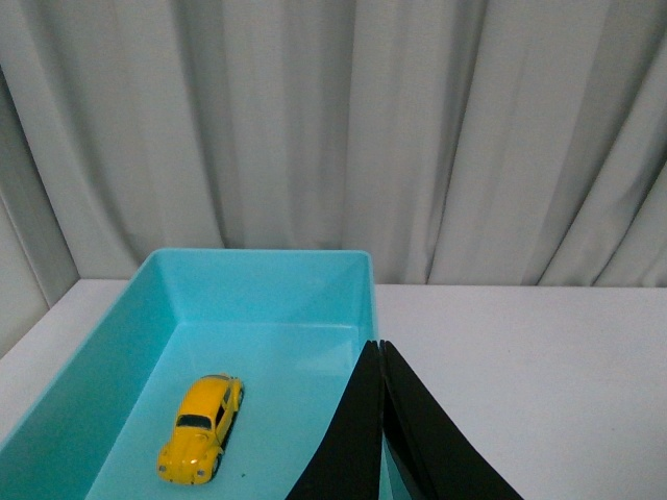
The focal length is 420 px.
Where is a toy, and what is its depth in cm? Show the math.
Location: (189, 460)
Edge pixels: (175, 420), (225, 437)
Apparent size = √((225 − 175)² + (437 − 420)²) = 53 px
Actual size ≈ 4.3 cm
Depth = focal length × actual size ÷ apparent size = 420 × 4.3 ÷ 53 = 34.1 cm
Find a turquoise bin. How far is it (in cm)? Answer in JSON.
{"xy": [281, 320], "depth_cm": 49.4}
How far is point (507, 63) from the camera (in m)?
0.403
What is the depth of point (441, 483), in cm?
6.0
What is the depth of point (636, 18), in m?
0.396
